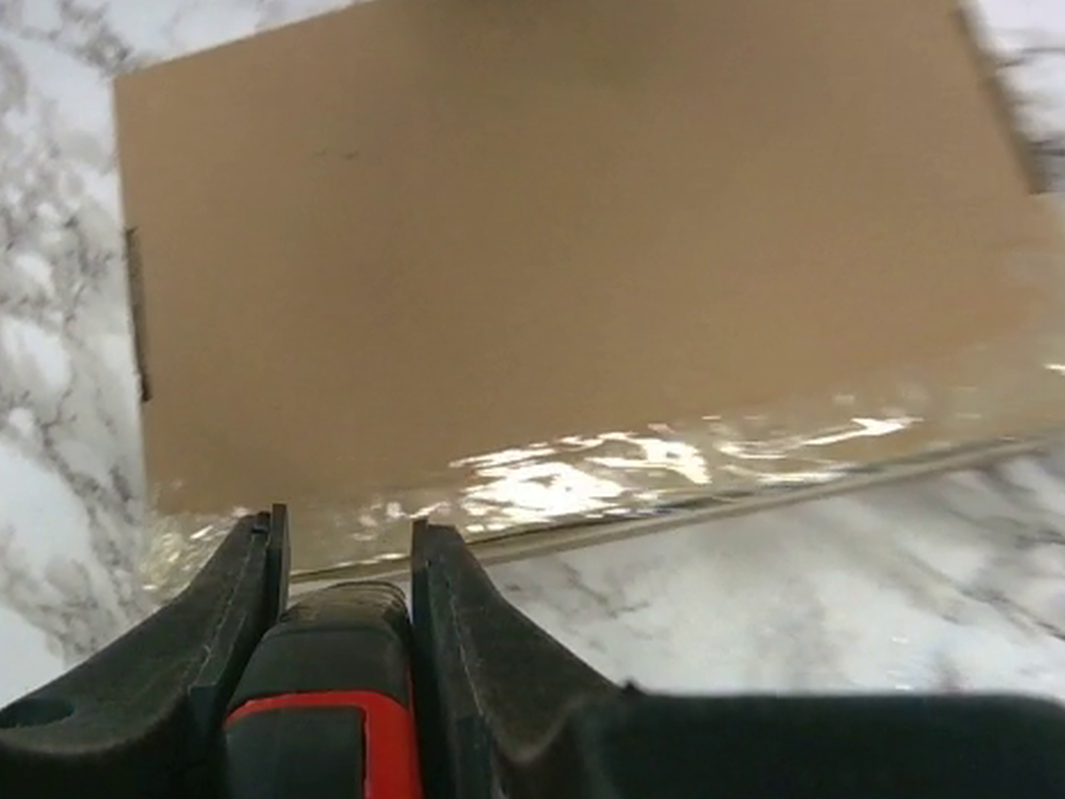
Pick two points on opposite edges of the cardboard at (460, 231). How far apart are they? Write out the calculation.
Physical size: about 25.6 cm
Endpoints: (134, 286), (1015, 140)
Apparent size = sqrt((1015 - 134)^2 + (286 - 140)^2) = 893 px
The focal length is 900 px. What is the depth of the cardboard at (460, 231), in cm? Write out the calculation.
Distance = focal length * physical size / apparent size = 900 * 25.6 / 893 = 25.8 cm
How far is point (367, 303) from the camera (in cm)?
26.6
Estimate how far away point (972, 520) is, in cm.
27.4
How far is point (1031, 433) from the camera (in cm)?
22.1
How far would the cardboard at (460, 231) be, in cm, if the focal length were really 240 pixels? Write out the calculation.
Distance = focal length * physical size / apparent size = 240 * 25.6 / 893 = 6.9 cm
